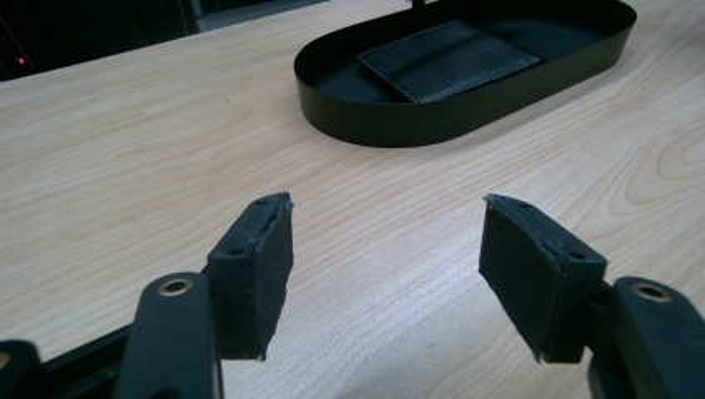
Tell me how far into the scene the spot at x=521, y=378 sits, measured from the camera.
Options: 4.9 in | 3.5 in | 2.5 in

4.9 in

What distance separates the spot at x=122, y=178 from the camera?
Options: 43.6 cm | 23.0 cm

23.0 cm

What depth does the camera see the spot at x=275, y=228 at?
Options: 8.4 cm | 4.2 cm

8.4 cm

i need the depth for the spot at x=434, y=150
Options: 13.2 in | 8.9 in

8.9 in

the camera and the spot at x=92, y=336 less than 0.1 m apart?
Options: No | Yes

No

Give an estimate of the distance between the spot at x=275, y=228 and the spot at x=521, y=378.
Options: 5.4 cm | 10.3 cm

10.3 cm

